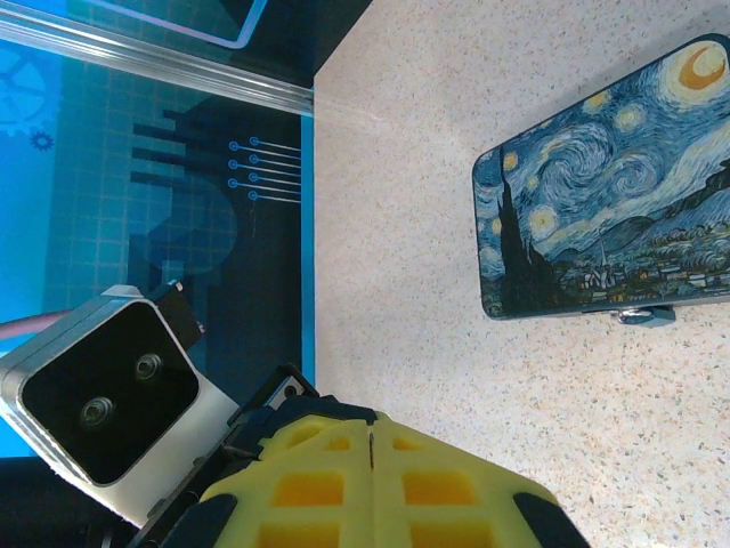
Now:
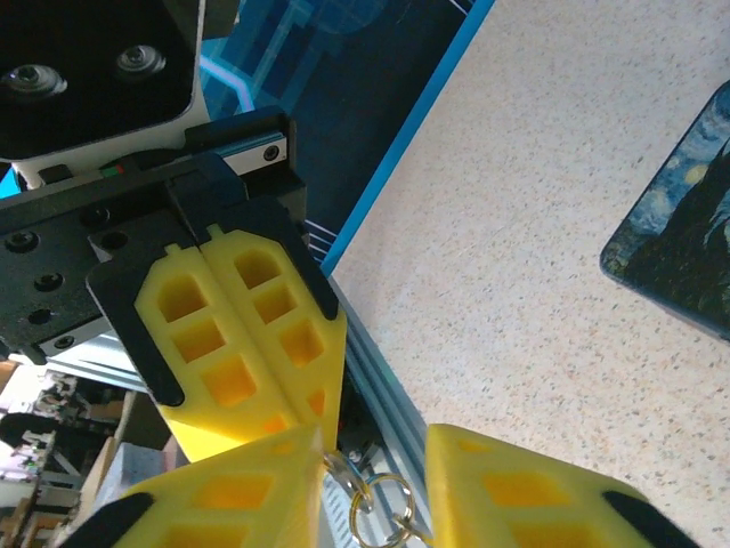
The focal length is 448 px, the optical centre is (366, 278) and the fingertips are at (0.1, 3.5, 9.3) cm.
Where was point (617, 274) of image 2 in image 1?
[501, 315]
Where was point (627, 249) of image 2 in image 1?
[495, 294]
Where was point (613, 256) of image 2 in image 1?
[490, 304]
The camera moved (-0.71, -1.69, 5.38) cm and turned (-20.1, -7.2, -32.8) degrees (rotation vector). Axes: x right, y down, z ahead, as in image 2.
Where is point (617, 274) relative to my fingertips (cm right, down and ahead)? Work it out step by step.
Match in image 1: (501, 315)
Lens distortion: small
Without the rotation = (501, 315) rotated by (20.1, 7.2, 32.8) degrees = (564, 250)
Parallax in x = 564 - 617 = -53 px
Pixels from centre = 564 - 366 = 198 px
Depth = (focal length * move right - pixels from centre * move ahead) / parallax = (448 * (-0.71) - 198 * 5.38) / (-53) = (-318.08 - 1065.24) / (-53) = -1383.32 / (-53) = 26.1 cm
Right of the camera = (x - centre x) * depth / focal length = (617 - 366) * 26.1 / 448 = 14.6 cm
Down from the camera = (y - centre y) * depth / focal length = (274 - 278) * 26.1 / 448 = -0.2 cm
From the fingertips = (right, down, depth) - fingertips = (14.6, -0.2, 26.1) - (0.1, 3.5, 9.3) = (14.5, -3.7, 16.8) cm
Between the fingers? no
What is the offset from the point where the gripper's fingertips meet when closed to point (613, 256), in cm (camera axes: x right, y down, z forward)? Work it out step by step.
Match in image 1: (490, 304)
Lens distortion: small
Without the rotation = (490, 304) rotated by (20.1, 7.2, 32.8) degrees = (562, 235)
Parallax in x = 562 - 613 = -51 px
Pixels from centre = 562 - 366 = 196 px
Depth = (focal length * move right - pixels from centre * move ahead) / parallax = (448 * (-0.71) - 196 * 5.38) / (-51) = (-318.08 - 1054.48) / (-51) = -1372.56 / (-51) = 26.9 cm
Right of the camera = (x - centre x) * depth / focal length = (613 - 366) * 26.9 / 448 = 14.8 cm
Down from the camera = (y - centre y) * depth / focal length = (256 - 278) * 26.9 / 448 = -1.3 cm
From the fingertips = (right, down, depth) - fingertips = (14.8, -1.3, 26.9) - (0.1, 3.5, 9.3) = (14.7, -4.8, 17.6) cm
Between the fingers? no
